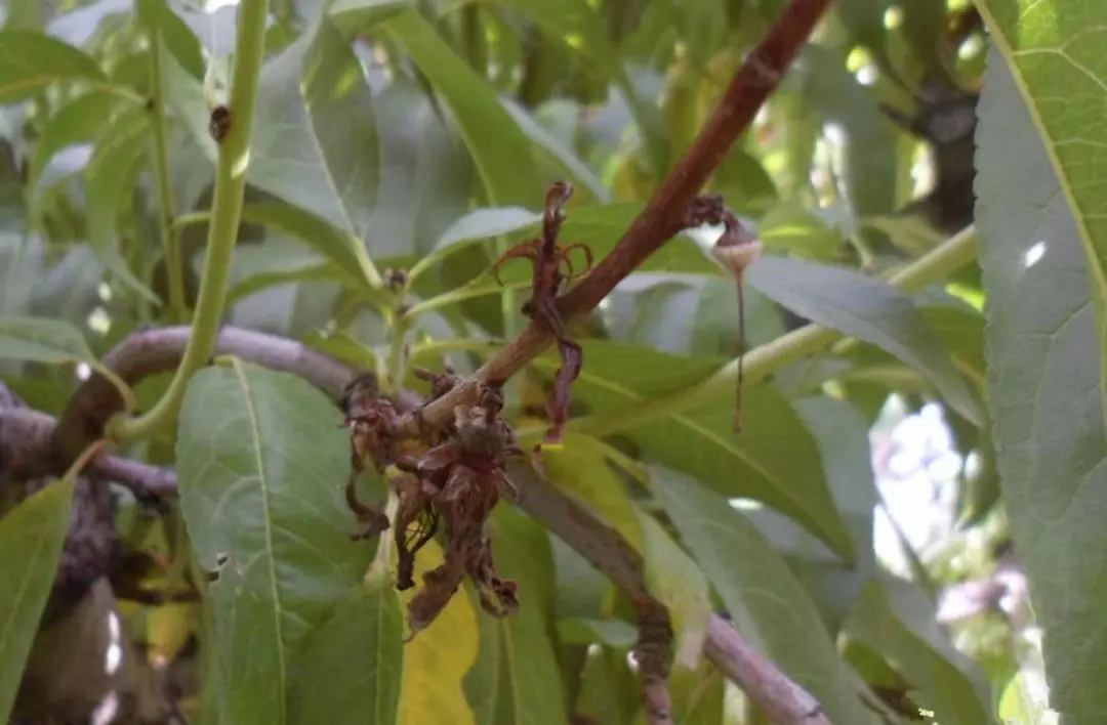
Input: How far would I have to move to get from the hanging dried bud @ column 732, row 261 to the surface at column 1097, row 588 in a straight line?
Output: The estimated distance from the surface at column 1097, row 588 to the hanging dried bud @ column 732, row 261 is 7.3 cm.
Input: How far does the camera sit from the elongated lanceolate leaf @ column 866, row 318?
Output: The camera is separated from the elongated lanceolate leaf @ column 866, row 318 by 30.0 cm.
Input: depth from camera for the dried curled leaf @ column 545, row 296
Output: From where the picture was taken, the dried curled leaf @ column 545, row 296 is about 23.2 cm away.
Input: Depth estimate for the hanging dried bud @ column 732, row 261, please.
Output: The camera sees the hanging dried bud @ column 732, row 261 at a depth of 24.0 cm.
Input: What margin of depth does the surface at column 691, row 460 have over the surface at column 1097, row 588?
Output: Along the optical axis, the surface at column 691, row 460 lies beyond the surface at column 1097, row 588 by 11.7 cm.
